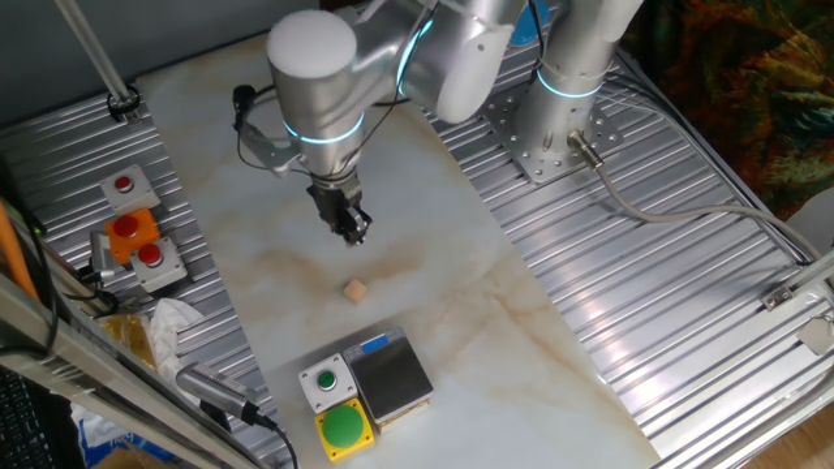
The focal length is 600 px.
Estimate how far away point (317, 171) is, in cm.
78.0
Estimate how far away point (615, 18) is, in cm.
91.6
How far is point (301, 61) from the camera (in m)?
0.608
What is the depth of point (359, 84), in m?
0.673
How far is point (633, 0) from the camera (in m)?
0.909
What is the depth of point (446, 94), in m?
0.668
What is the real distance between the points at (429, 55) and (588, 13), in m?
0.385
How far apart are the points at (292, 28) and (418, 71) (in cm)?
15.0
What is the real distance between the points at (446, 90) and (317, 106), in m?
0.144
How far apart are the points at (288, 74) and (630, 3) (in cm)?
56.1
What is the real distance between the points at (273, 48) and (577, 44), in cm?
56.7
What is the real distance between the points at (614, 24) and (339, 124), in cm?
49.6
